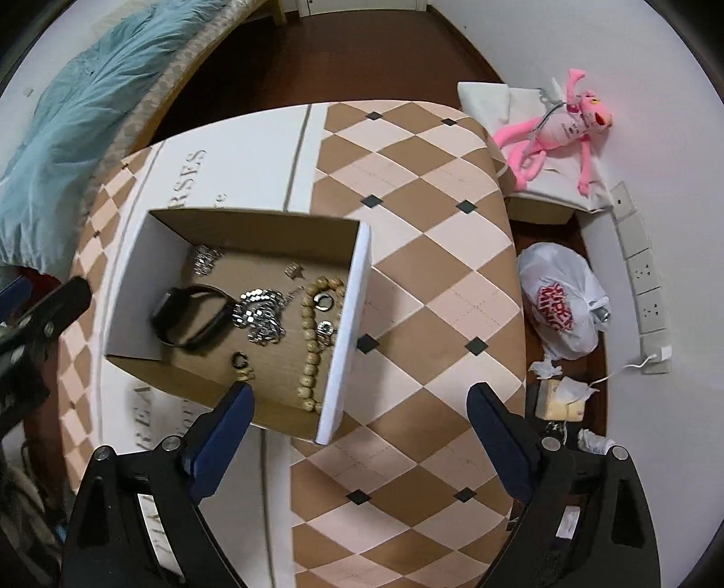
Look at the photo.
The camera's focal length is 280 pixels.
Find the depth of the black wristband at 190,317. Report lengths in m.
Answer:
Around 0.213m.
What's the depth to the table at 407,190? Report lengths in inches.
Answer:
Roughly 9.0in.
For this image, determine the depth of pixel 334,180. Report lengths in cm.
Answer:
It's about 23.5cm away.
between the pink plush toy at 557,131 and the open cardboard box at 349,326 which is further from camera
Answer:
The pink plush toy.
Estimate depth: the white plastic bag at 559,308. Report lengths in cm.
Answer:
About 45.0cm from the camera.
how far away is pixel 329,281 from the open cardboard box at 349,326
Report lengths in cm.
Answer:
roughly 8.4cm
